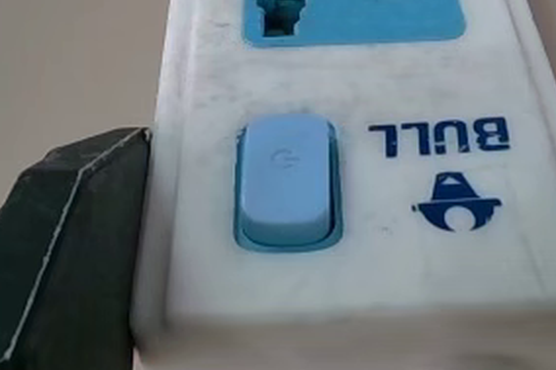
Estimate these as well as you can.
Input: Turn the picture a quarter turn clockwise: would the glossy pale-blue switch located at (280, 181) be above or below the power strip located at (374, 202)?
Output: above
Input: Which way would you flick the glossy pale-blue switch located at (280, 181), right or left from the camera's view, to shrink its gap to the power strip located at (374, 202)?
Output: right
